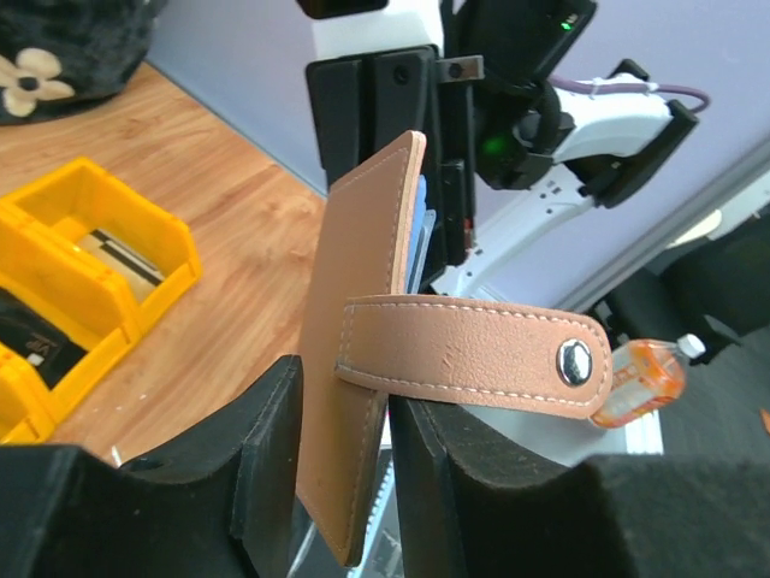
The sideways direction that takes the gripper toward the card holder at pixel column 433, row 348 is right.
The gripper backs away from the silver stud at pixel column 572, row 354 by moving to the left.
